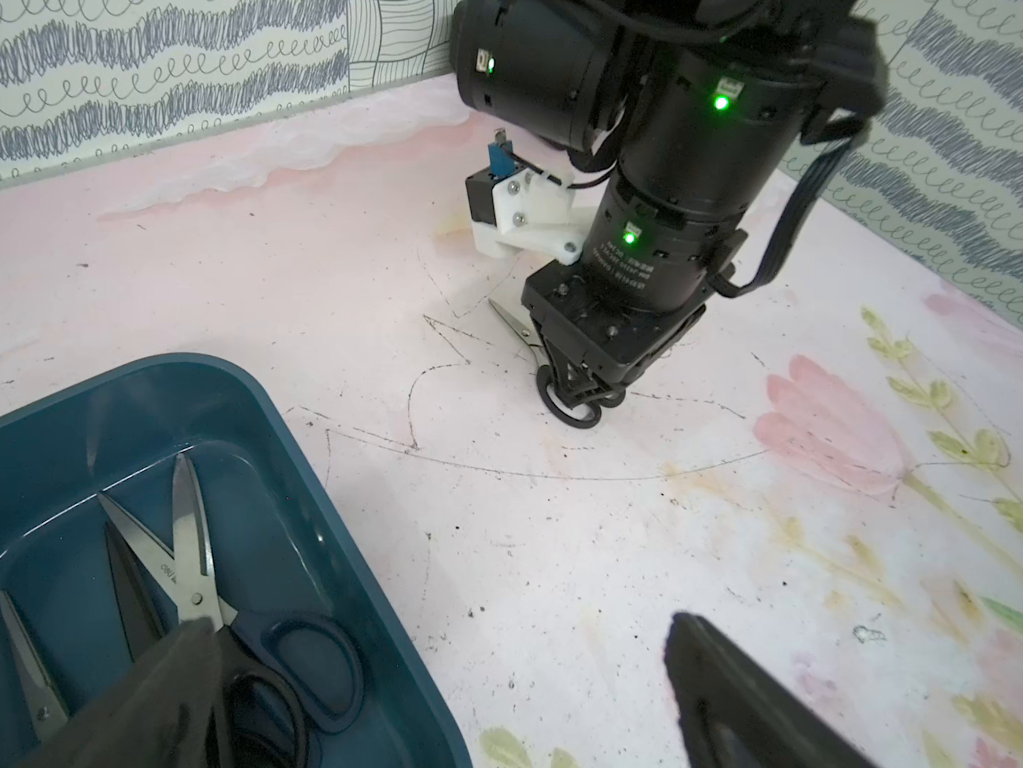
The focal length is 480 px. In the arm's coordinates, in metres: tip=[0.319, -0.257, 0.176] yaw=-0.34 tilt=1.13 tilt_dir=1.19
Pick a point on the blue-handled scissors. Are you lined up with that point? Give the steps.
Blue-handled scissors: pixel (262, 630)
Spot straight below the gripper: (422, 700)
Gap right in the picture ≈ -0.072 m
Gap up in the picture ≈ 0.031 m
Picture right, in the arm's axes = (cos(yaw), sin(yaw)) = (cos(-0.34), sin(-0.34)) = (0.943, -0.333)
Picture up, in the arm's axes = (-sin(yaw), cos(yaw)) = (0.333, 0.943)
Move = gap right × picture right + gap up × picture up = -0.072 × (0.943, -0.333) + 0.031 × (0.333, 0.943) = (-0.058, 0.053) m
New position = tip + move = (0.319, -0.257) + (-0.058, 0.053) = (0.261, -0.204) m
Distance to move = √((-0.058)² + 0.053²) = 0.079 m
Lined up (within 0.02 m)? 0.079 ≥ 0.02, so no
